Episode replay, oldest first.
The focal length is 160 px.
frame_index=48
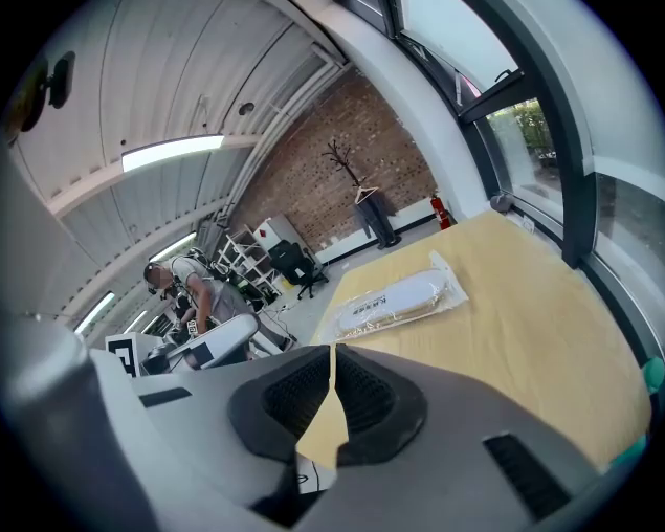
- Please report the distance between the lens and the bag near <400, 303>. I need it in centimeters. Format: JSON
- {"result_cm": 31}
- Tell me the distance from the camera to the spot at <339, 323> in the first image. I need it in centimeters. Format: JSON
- {"result_cm": 40}
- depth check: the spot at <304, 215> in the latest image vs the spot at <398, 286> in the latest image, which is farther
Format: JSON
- {"result": "spot at <304, 215> in the latest image"}
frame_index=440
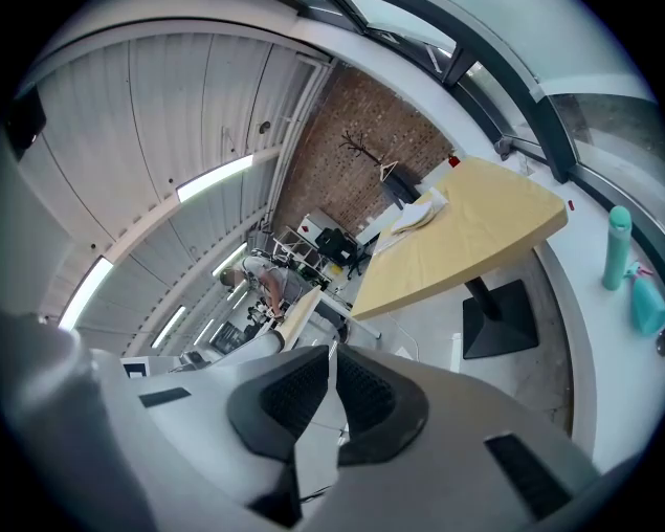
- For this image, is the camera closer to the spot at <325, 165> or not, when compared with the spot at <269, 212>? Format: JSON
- {"result": true}
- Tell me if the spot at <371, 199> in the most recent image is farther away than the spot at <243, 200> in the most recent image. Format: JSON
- {"result": false}
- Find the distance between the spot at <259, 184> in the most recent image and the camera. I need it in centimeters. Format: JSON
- {"result_cm": 318}
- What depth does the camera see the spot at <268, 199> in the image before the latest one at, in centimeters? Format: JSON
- {"result_cm": 306}
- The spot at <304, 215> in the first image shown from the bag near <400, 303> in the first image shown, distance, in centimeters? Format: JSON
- {"result_cm": 297}
